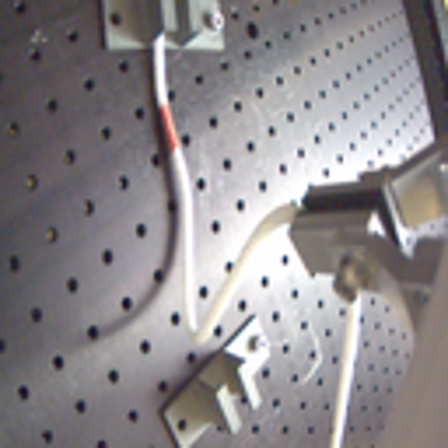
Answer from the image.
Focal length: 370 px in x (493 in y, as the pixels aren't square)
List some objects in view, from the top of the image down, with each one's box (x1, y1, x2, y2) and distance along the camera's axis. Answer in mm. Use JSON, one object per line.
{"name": "metal bracket", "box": [102, 0, 224, 52], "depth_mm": 213}
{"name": "metal bracket", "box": [161, 318, 270, 448], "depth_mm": 239}

